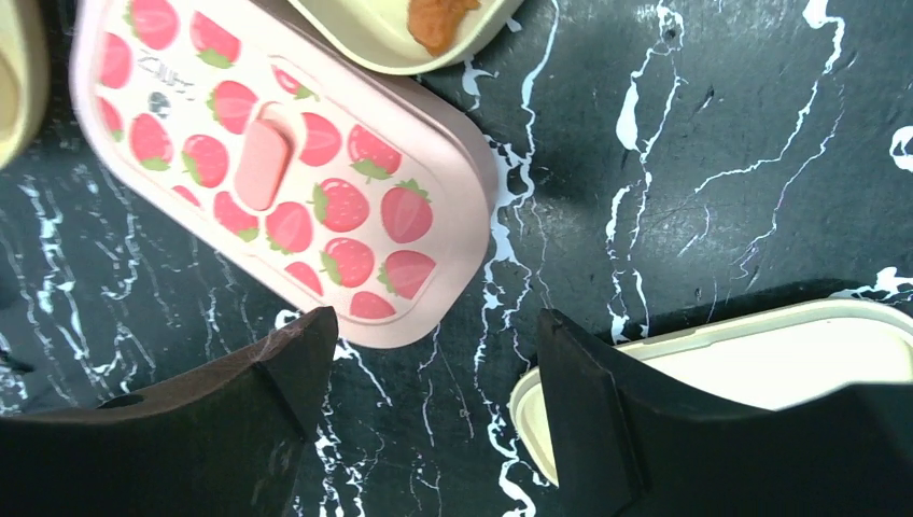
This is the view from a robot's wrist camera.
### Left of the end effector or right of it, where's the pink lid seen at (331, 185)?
left

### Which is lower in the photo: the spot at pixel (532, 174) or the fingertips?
the fingertips

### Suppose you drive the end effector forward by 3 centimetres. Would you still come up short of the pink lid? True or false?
true

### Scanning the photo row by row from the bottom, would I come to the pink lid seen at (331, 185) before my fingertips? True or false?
false

